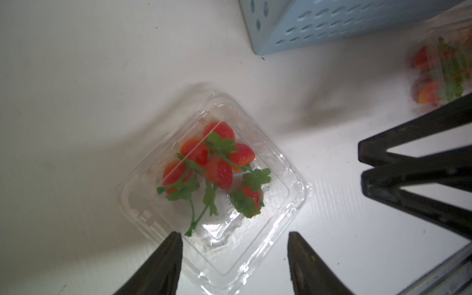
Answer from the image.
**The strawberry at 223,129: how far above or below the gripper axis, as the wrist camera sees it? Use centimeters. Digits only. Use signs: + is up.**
3.8

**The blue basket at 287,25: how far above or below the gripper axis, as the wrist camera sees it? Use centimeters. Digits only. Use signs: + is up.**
10.8

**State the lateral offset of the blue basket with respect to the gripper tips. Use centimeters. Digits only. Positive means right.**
3.7

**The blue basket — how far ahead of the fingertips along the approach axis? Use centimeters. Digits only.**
8.0

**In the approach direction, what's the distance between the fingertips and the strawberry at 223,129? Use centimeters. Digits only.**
6.6

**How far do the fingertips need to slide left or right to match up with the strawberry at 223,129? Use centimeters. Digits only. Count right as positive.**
-1.0

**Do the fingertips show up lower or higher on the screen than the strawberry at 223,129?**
lower

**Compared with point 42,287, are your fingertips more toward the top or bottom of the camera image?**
top

